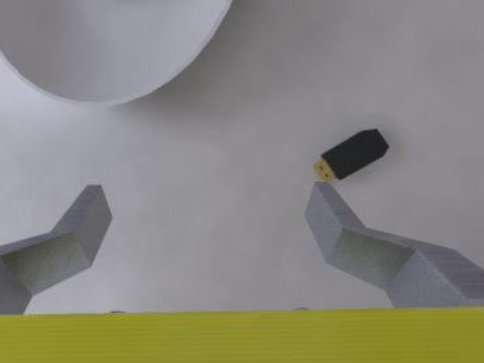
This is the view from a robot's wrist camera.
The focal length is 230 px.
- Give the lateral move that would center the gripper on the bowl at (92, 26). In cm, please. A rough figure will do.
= left: 9
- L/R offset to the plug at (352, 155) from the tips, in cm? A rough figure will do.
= right: 9
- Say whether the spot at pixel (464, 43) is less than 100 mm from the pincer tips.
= no
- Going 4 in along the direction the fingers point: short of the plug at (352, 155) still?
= no
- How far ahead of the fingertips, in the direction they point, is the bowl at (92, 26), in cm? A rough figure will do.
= 15
